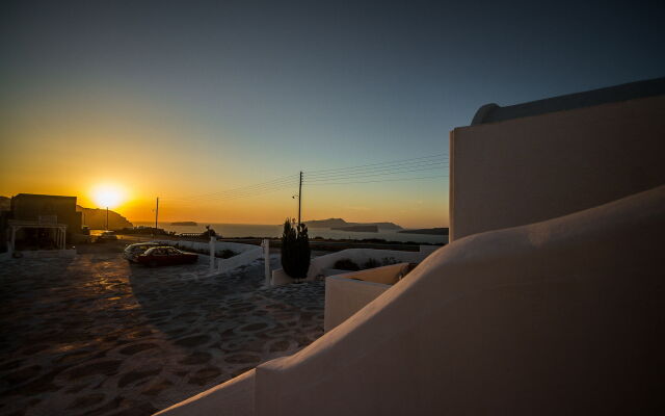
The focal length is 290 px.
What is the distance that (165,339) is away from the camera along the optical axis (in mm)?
6965

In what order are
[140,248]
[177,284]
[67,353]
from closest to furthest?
[67,353]
[177,284]
[140,248]

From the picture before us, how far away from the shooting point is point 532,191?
4414mm

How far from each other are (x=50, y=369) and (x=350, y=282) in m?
6.09

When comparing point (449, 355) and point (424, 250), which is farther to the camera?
point (424, 250)

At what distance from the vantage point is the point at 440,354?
6.13 ft

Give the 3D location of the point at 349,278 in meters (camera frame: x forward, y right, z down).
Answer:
(6.87, 0.41, 1.66)

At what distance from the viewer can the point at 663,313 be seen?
1.38 meters

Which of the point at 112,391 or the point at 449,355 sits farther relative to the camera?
the point at 112,391

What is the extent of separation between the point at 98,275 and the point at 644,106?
69.3 feet

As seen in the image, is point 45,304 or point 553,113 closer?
point 553,113

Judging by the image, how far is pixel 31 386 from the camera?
5094mm

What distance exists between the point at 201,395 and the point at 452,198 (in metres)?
4.62

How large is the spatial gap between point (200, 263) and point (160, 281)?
6.45m

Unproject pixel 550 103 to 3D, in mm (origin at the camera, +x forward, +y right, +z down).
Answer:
(6305, 4732, -2270)

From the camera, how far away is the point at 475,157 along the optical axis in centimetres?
490

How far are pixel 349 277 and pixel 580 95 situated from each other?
6468 millimetres

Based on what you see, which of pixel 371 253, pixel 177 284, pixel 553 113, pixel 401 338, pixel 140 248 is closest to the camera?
pixel 401 338

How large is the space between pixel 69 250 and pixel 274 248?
56.9ft

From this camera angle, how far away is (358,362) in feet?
7.03

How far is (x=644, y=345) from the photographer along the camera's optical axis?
141cm

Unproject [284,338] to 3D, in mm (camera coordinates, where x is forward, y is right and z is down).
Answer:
(6945, -1157, 3122)

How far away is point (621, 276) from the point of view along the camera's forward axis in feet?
4.76
